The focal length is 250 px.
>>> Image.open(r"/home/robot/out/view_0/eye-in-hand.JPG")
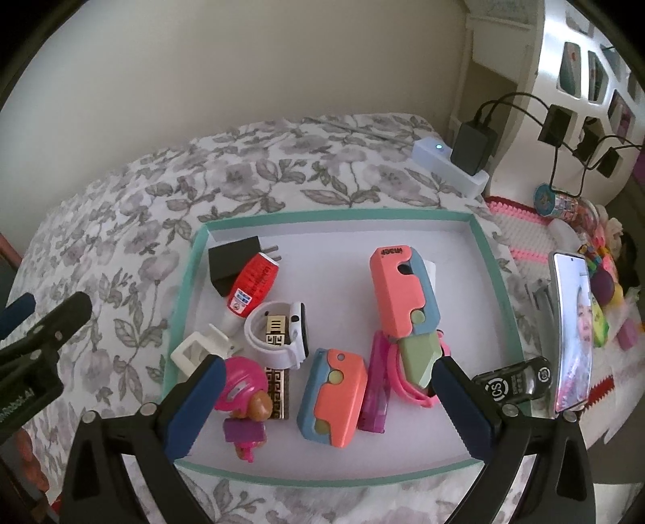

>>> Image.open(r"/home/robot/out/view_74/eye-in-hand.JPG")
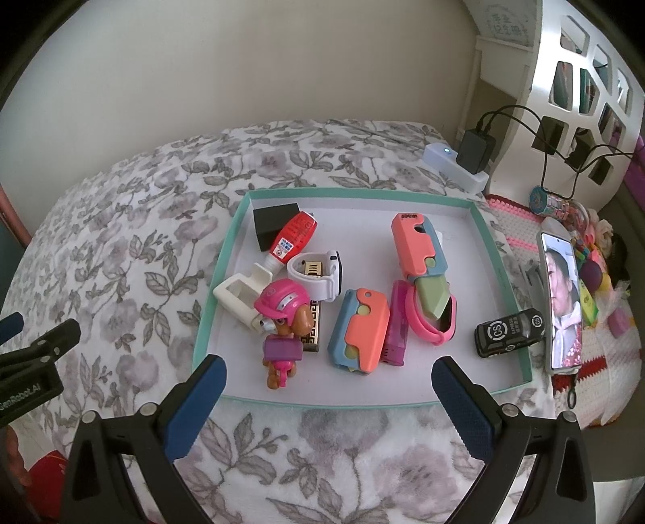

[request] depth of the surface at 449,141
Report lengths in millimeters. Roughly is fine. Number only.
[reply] 523
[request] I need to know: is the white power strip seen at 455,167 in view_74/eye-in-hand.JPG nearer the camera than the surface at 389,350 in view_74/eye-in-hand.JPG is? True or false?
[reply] false
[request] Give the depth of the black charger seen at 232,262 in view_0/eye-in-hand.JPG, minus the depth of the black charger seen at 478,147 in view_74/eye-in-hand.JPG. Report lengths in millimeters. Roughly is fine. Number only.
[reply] -63
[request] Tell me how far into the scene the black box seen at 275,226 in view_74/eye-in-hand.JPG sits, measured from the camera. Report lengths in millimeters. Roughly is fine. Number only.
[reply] 247
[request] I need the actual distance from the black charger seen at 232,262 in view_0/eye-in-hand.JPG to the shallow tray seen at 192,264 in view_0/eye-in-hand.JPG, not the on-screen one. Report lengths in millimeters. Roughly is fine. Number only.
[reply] 49
